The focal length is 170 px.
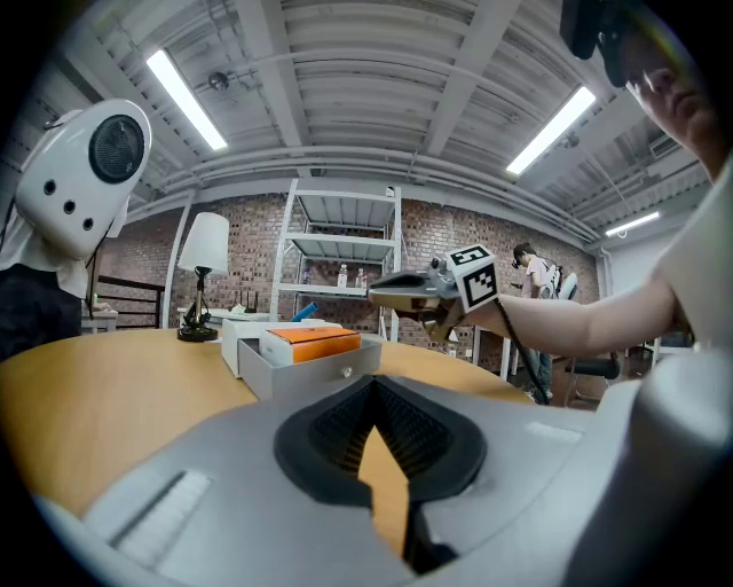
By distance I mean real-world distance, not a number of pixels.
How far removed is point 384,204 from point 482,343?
6.542 ft

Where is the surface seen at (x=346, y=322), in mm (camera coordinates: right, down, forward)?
(-232, 326, 1821)

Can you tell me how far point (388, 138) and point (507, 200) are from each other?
196.3 centimetres

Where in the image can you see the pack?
(308, 341)

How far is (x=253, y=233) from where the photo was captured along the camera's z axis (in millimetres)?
1843

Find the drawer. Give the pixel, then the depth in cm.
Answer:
(315, 368), 22.5 cm

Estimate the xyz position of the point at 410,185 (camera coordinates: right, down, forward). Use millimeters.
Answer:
(587, -1485, 2135)

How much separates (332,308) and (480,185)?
2.45 metres

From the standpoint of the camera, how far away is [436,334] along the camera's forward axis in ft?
0.88

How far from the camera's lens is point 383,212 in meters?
1.63

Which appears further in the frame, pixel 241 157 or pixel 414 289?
pixel 241 157

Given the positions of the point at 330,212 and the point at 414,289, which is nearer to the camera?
the point at 414,289

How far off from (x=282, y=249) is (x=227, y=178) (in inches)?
80.55

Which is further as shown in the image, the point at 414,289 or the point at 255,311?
the point at 255,311

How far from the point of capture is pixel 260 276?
5.941ft

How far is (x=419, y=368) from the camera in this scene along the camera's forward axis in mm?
395

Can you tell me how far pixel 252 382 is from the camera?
0.21 m

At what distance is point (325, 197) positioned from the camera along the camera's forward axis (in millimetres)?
1426

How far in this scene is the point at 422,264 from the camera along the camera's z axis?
2026mm
